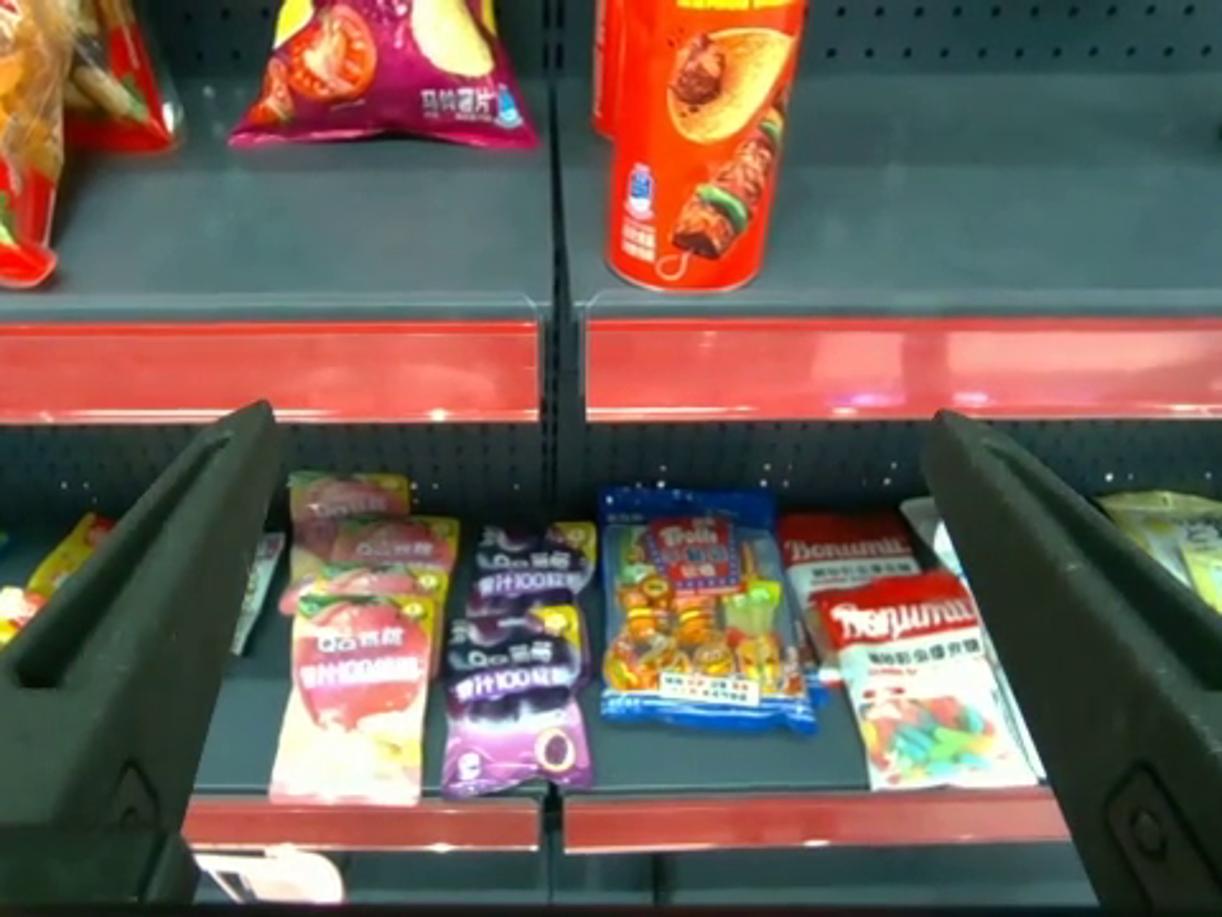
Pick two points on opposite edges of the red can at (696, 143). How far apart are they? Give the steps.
Physical size ≈ 6.2 cm
Endpoints: (614, 137), (779, 149)
Apparent size = √((779 - 614)² + (149 - 137)²) = 165 px
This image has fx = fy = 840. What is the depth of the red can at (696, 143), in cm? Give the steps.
Distance = focal length · physical size / apparent size = 840 · 6.2 / 165 = 31.6 cm
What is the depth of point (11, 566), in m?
0.80
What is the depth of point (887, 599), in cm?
68.3
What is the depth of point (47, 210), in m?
0.37
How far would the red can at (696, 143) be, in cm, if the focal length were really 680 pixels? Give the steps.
Distance = focal length · physical size / apparent size = 680 · 6.2 / 165 = 25.6 cm
